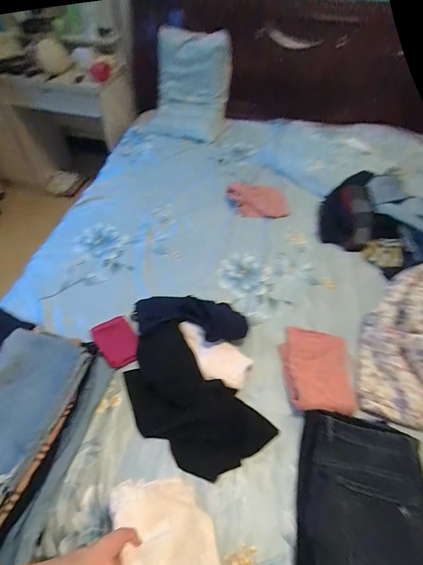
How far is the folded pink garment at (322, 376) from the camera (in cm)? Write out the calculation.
Endpoints: (303, 328), (303, 411)
Physical span ≈ 23.6 cm
Span in pixels = 411 − 328 = 83 px
Focal length ≈ 300 px
Distance = focal length × physical span / span in pixels = 300 × 23.6 / 83 = 85.3 cm
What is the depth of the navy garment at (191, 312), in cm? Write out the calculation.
Endpoints: (132, 313), (248, 323)
Physical span ≈ 36.7 cm
Span in pixels = √((248 − 132)² + (323 − 313)²) = 116 px
Distance = focal length × physical span / span in pixels = 300 × 36.7 / 116 = 94.9 cm
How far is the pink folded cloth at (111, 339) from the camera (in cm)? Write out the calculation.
Endpoints: (106, 321), (129, 364)
Physical span ≈ 14.6 cm
Span in pixels = √((129 − 106)² + (364 − 321)²) = 49 px
Distance = focal length × physical span / span in pixels = 300 × 14.6 / 49 = 89.4 cm
